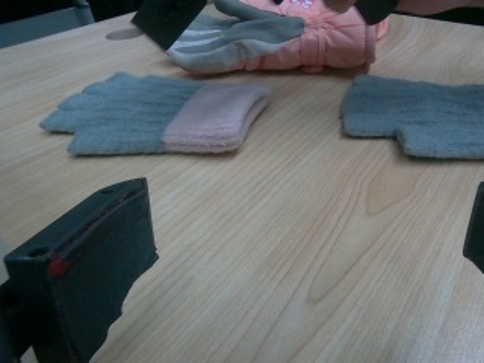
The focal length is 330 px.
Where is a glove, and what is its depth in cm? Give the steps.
Position in the image: (132, 115)
Endpoints: (53, 113), (259, 113)
Apparent span = 259 - 53 = 206 px
Real span ≈ 15.4 cm
Distance from the camera = focal length · real span / apparent span = 330 · 15.4 / 206 = 24.7 cm
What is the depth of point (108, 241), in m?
0.072
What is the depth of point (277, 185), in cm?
18.9
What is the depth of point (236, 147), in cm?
21.0
